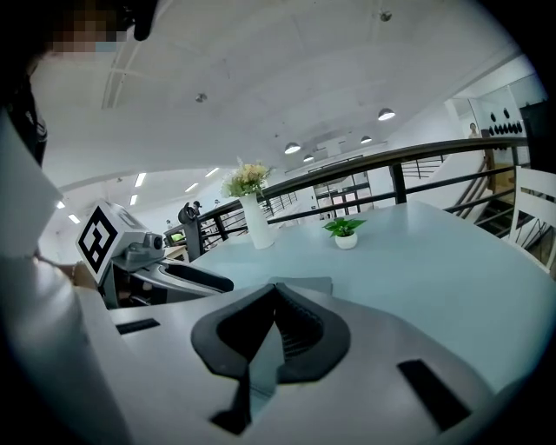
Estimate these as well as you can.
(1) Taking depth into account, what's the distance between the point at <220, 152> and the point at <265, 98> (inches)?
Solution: Approximately 73.4 in
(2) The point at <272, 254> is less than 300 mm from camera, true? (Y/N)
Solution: N
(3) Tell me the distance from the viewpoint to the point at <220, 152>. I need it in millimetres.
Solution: Approximately 3128 mm
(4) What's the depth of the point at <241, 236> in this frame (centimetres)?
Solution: Approximately 86.7 cm
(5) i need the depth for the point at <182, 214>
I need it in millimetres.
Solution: Approximately 1052 mm
